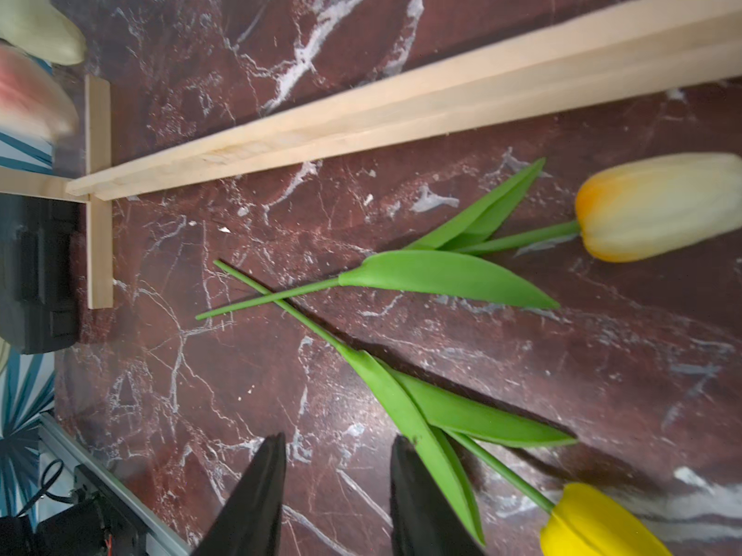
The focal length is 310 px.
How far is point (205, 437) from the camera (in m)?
0.301
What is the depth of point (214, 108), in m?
0.283
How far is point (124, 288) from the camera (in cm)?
39.1
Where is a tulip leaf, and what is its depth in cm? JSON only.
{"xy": [441, 273], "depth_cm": 15.5}
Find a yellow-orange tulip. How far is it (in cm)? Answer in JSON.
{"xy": [654, 205], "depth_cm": 10.4}
